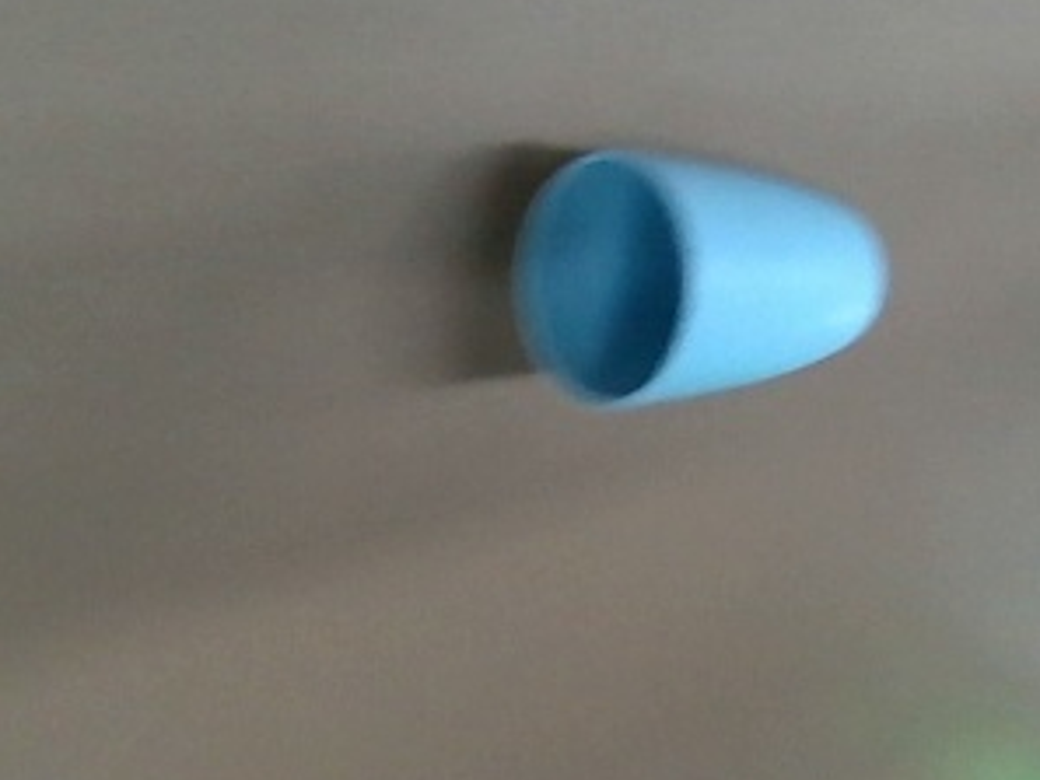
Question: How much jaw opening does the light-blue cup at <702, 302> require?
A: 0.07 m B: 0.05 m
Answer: A

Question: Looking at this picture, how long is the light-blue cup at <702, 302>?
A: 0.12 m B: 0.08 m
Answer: A

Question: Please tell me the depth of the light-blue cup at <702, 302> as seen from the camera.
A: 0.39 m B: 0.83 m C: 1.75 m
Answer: A

